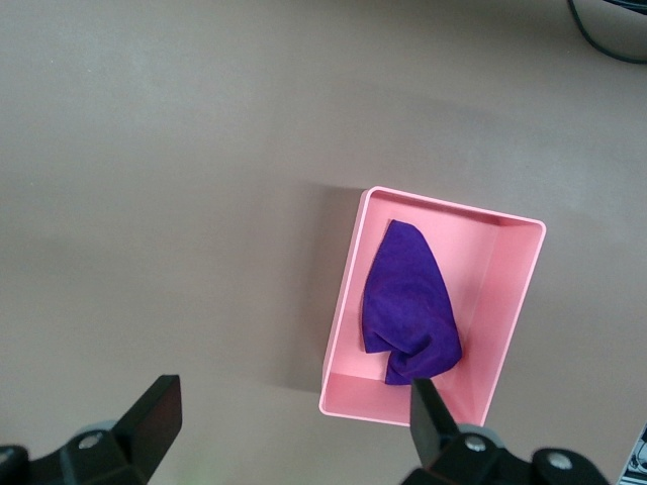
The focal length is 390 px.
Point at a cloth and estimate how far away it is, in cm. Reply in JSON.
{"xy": [407, 315], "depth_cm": 58.7}
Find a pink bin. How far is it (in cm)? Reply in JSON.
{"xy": [486, 250], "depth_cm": 60.8}
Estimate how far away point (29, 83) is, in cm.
52.5
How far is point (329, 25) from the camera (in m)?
0.53
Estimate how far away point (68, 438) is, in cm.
63.7
